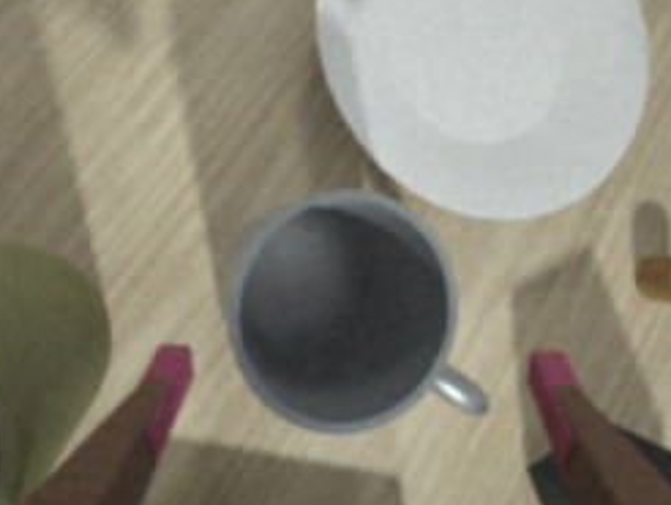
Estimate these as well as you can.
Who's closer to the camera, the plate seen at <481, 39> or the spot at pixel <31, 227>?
The spot at pixel <31, 227>
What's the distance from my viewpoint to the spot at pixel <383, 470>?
Around 24.5 cm
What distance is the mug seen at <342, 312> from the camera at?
Around 23.3 cm
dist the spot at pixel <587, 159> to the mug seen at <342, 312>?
Around 13.4 cm
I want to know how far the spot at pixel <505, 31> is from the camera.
Around 24.7 cm
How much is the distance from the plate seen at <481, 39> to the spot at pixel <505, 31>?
Around 1.5 cm
